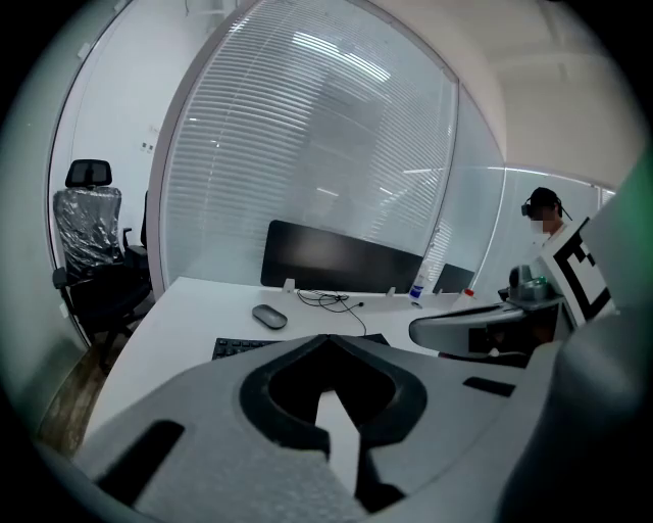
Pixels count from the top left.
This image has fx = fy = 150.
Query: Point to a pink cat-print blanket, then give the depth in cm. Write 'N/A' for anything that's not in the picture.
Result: N/A
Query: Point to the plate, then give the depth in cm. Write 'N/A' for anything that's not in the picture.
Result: N/A
